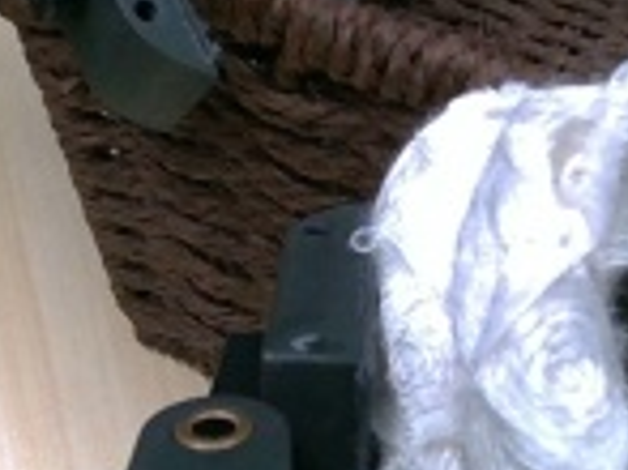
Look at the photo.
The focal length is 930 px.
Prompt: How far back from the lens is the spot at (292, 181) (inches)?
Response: Close to 6.1 inches.

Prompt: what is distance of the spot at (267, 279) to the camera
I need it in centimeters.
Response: Looks like 18.3 centimeters.

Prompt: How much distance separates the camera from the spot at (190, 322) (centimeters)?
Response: About 21.2 centimeters.

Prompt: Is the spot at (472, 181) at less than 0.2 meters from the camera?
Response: Yes

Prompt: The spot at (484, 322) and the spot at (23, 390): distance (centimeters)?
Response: That's roughly 17.8 centimeters.

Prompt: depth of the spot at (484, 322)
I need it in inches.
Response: That's 2.9 inches.

